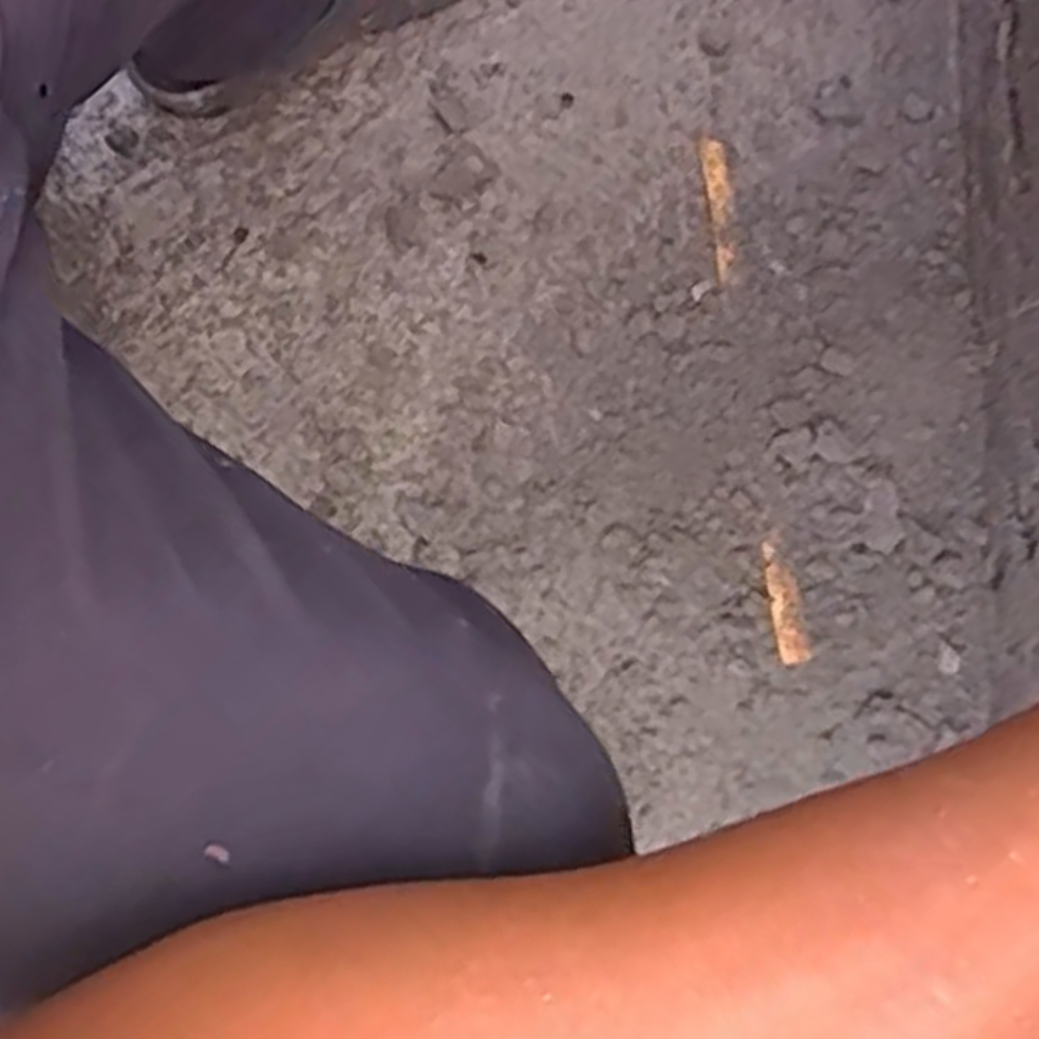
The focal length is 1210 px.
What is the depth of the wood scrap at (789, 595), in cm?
75.4
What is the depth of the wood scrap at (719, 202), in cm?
78.6
